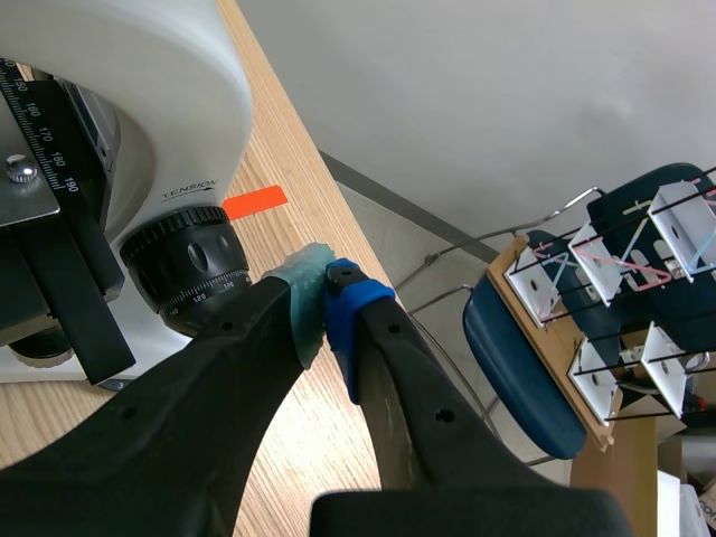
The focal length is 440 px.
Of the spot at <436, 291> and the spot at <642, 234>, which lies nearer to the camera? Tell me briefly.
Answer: The spot at <642, 234>, I think.
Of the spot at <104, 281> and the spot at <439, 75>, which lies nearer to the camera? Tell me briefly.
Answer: The spot at <104, 281>, I think.
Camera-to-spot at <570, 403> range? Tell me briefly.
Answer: Approximately 1015 mm.
